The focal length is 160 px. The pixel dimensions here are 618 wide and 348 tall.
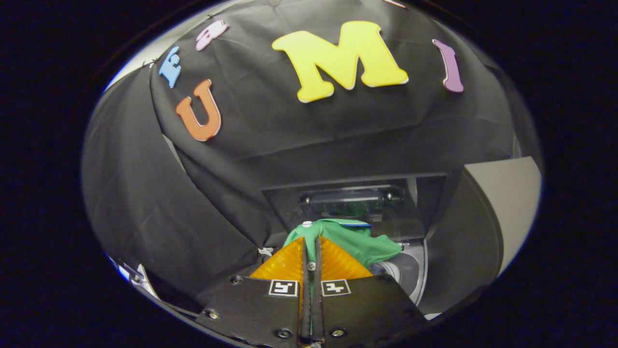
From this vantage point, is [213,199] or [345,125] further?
[213,199]

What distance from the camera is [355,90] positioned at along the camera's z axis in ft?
1.296

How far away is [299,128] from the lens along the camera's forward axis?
533mm

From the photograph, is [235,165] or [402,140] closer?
[402,140]

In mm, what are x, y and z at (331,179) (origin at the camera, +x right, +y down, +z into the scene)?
(78, -6, 676)

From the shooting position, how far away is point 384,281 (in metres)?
0.063

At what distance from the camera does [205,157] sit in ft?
2.191

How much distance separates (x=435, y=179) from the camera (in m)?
0.194

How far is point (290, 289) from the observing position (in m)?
0.061

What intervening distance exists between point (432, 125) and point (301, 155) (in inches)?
21.02

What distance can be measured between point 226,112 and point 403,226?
0.729 m

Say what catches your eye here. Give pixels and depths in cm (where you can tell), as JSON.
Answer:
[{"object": "pale drum", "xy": [410, 270], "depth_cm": 25.5}, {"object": "green garment", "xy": [359, 241]}, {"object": "raised dark lid", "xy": [357, 195], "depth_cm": 24.9}]

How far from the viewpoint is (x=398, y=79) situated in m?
0.316

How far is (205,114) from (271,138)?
0.348m

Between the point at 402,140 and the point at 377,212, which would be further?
the point at 402,140

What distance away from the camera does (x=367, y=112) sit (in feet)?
1.452

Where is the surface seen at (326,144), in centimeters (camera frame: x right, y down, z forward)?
(4.7, -14.8, 56.2)

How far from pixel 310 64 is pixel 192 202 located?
3.309 feet
